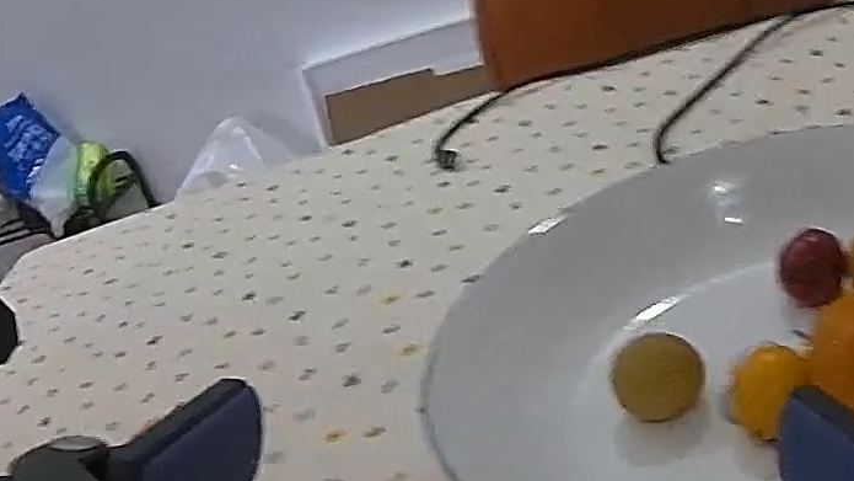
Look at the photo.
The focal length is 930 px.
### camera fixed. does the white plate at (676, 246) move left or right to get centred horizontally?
left

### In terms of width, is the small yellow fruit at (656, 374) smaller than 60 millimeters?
yes

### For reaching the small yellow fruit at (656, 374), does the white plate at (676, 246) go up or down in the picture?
down

